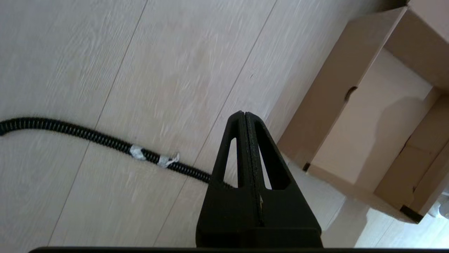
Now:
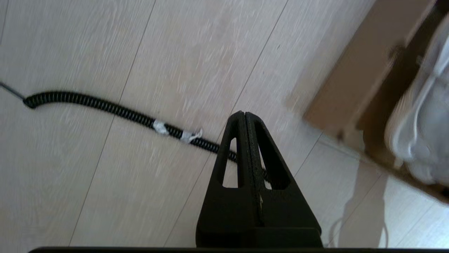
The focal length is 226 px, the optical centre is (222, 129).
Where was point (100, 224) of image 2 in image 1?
out of view
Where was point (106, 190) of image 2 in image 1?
[79, 217]
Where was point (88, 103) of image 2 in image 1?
[62, 129]
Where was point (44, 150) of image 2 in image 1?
[11, 178]
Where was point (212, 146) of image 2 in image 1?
[189, 170]
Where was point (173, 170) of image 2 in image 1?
[150, 195]
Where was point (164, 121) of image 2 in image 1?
[141, 146]
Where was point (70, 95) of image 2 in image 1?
[43, 121]
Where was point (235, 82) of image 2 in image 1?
[211, 108]
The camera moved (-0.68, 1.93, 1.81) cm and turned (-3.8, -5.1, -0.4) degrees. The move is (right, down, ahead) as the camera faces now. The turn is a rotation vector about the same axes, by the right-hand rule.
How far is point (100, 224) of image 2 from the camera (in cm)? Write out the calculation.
In image 1: out of view, so can't triangulate
Estimated depth: about 52.2 cm
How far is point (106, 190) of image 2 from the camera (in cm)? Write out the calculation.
In image 1: (79, 217)
Lens distortion: small
Without the rotation = (79, 217) rotated by (3.8, 5.1, 0.4) degrees = (108, 195)
Parallax in y = 195 - 190 = 5 px, too small to triangulate
Estimated depth: about 49.6 cm
